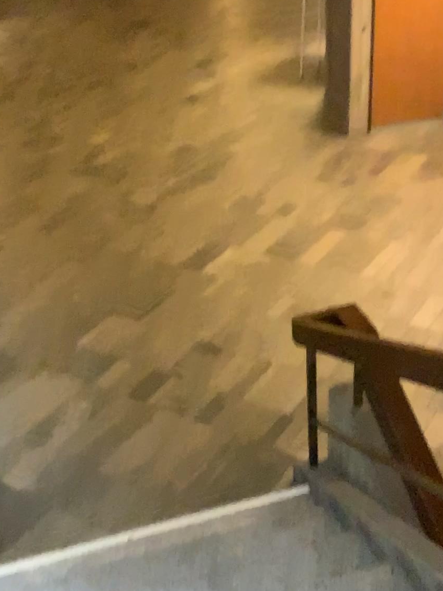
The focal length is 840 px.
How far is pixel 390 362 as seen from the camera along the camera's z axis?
2.71 meters

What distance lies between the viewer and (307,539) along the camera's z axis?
11.3 ft

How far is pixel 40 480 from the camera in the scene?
441 centimetres

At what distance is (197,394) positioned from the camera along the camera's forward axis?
495 centimetres

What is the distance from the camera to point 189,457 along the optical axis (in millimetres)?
4467

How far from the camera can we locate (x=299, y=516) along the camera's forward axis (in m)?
3.74

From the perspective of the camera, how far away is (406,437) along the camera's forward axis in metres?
3.19

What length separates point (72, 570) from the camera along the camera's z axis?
3.57m
